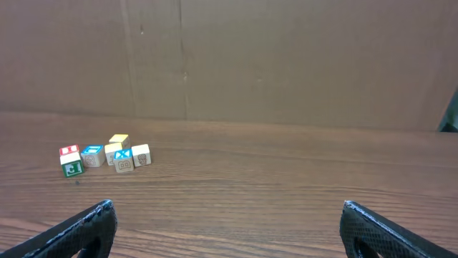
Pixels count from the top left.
Q1. If the dog block @ x=140, y=150 swapped spots with whatever lies at the centre of the frame, would the centre item head left or right?
A1. Left

Q2. Should the camera swing left or right to bring the dog block @ x=140, y=150 toward the centre of the view?
A2. Left

